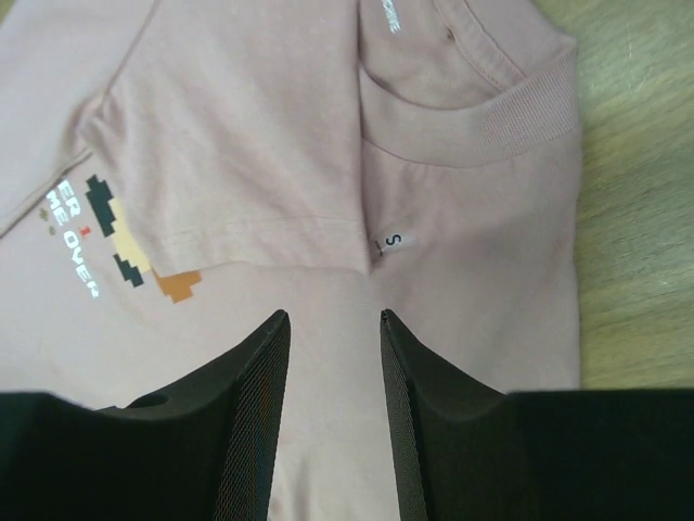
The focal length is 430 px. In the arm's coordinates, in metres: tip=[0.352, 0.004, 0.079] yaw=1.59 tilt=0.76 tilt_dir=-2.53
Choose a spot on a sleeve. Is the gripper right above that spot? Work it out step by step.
Sleeve: at (63, 48)
Going straight down, the gripper lands at: (401, 271)
Offset right in the image ≈ -0.235 m
Offset up in the image ≈ 0.125 m
Image right, in the arm's axes = (cos(yaw), sin(yaw)) = (cos(1.59), sin(1.59)) = (-0.019, 1.000)
Image up, in the arm's axes = (-sin(yaw), cos(yaw)) = (-1.000, -0.019)
Move = offset right · image right + offset up · image up = -0.235 · (-0.019, 1.000) + 0.125 · (-1.000, -0.019) = (-0.121, -0.237) m
New position = tip + move = (0.352, 0.004) + (-0.121, -0.237) = (0.231, -0.233) m
Distance to move = √((-0.121)² + (-0.237)²) = 0.266 m
Lined up (within 0.02 m)? 0.266 ≥ 0.02, so no
